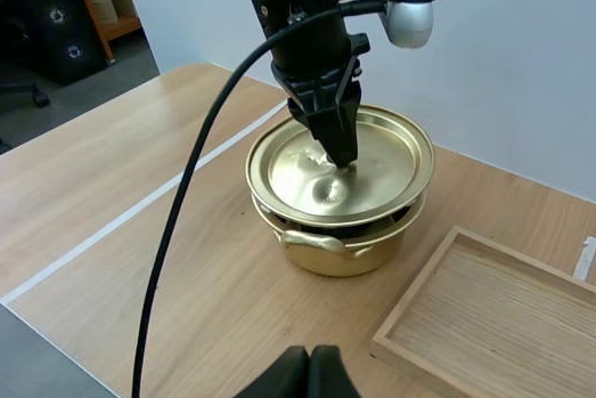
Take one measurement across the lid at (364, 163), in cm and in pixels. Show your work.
True size ≈ 16.9 cm
Opposite edges: (248, 184), (432, 152)
Apparent size = √((432 - 248)² + (184 - 152)²) = 187 px
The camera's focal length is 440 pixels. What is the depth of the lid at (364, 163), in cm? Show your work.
Depth = focal length · true size / apparent size = 440 · 16.9 / 187 = 39.8 cm
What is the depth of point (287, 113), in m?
0.628
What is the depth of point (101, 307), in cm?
40.3
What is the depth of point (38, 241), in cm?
45.5
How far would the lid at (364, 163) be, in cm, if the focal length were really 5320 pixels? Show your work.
Depth = focal length · true size / apparent size = 5320 · 16.9 / 187 = 480.8 cm
